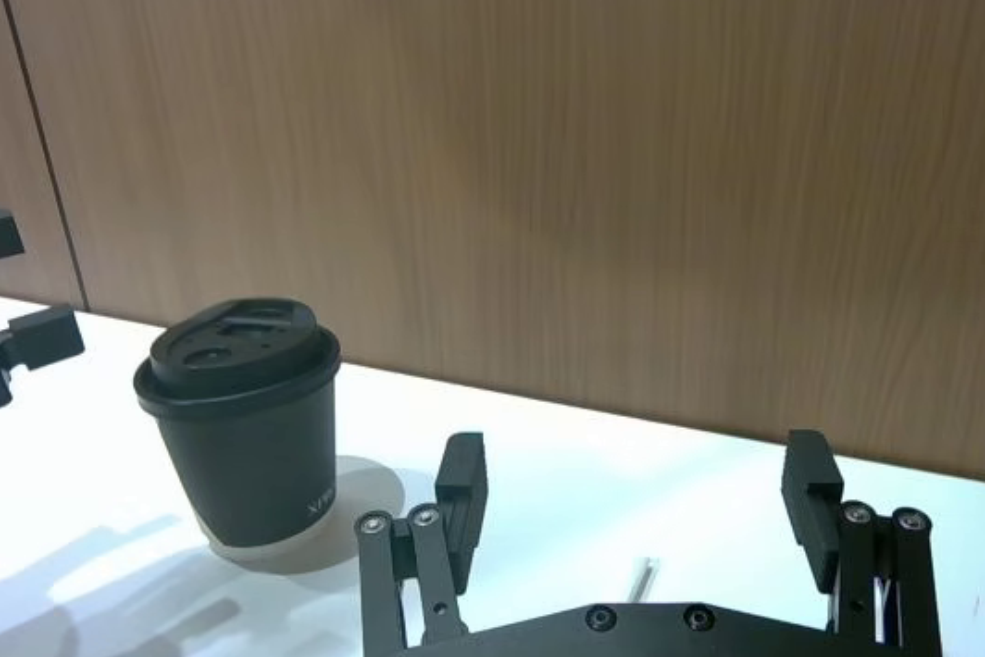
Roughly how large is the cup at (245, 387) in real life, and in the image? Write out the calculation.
Real size: about 12.0 cm
Edge pixels: (207, 309), (316, 530)
Apparent size = sqrt((316 - 207)^2 + (530 - 309)^2) = 246 px
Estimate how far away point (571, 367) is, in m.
0.480
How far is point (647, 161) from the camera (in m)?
0.413
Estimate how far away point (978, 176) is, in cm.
35.9
